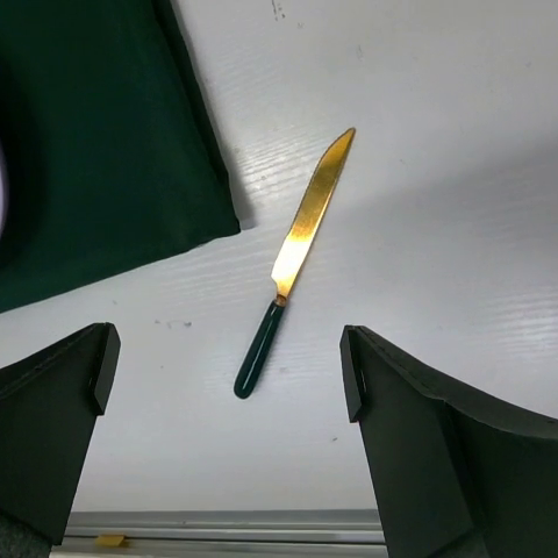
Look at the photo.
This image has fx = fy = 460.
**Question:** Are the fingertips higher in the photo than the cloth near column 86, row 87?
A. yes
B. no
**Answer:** B.

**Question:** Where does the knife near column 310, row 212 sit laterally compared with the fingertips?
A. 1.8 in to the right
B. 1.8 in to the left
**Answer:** A.

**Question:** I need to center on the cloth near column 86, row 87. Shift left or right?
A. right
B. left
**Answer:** B.

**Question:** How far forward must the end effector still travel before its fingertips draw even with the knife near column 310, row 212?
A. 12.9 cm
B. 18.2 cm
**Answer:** A.

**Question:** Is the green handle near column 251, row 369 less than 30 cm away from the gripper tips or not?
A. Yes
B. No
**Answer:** A.

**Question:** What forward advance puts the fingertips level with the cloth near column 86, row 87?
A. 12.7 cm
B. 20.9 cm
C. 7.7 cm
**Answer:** B.

